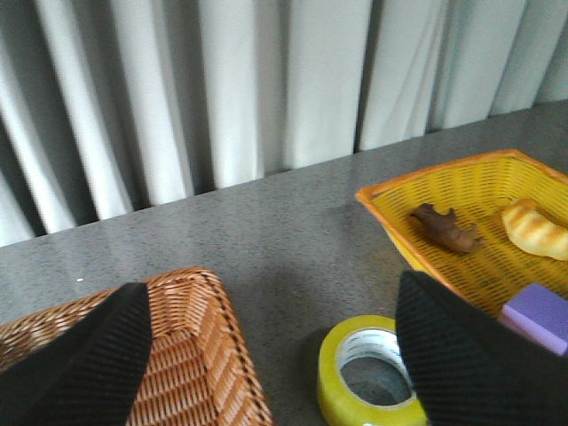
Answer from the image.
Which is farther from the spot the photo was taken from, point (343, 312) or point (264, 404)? point (343, 312)
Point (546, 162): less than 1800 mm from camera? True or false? true
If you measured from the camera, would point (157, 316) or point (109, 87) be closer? point (157, 316)
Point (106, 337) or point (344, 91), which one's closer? point (106, 337)
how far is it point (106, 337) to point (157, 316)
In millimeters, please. 416
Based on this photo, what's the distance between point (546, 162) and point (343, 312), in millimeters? 447
